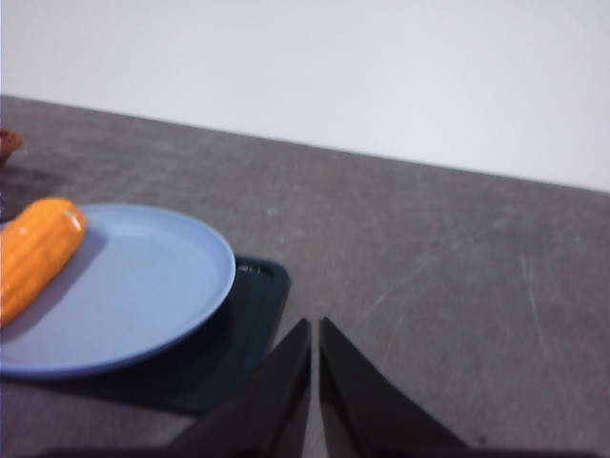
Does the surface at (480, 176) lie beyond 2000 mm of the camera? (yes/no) No.
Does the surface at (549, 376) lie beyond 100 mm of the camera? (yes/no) Yes.
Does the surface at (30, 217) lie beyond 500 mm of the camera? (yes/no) No.
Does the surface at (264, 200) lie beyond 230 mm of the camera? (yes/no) Yes.
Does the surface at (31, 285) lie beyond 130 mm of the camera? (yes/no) Yes.
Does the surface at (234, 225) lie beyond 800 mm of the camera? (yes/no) No.
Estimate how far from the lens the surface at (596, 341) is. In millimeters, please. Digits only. 362
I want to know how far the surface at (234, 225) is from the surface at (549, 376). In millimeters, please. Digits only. 312
